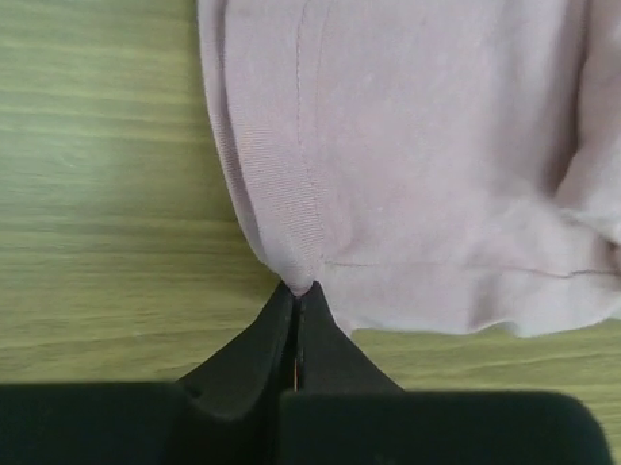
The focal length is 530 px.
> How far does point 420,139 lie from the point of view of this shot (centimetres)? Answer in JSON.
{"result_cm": 15.6}
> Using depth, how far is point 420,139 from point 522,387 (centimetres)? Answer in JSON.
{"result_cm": 11.8}
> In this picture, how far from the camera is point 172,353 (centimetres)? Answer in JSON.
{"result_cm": 17.4}
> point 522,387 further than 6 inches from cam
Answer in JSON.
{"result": true}
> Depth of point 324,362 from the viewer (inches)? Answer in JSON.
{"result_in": 3.5}
